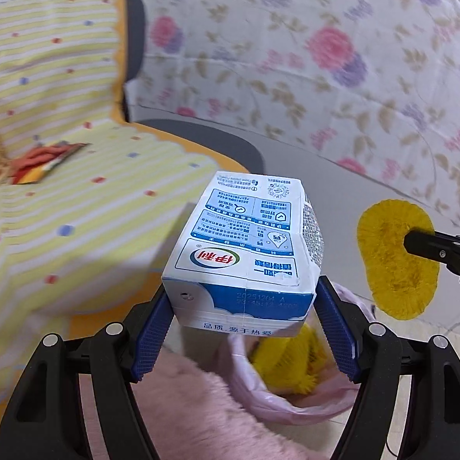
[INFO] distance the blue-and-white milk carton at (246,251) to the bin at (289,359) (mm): 439
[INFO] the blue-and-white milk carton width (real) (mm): 68
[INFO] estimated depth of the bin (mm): 433
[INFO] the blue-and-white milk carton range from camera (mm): 106
